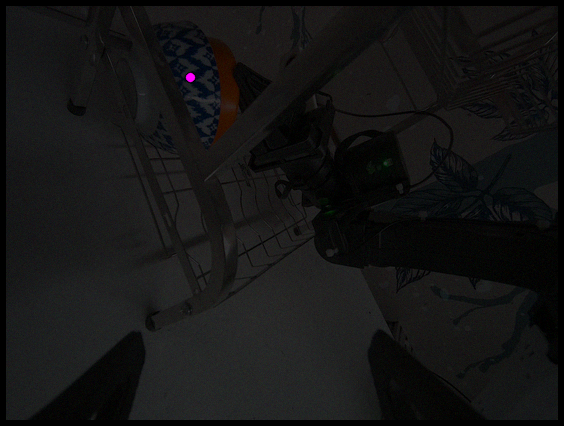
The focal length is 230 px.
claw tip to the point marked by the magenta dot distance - 7.1 in.
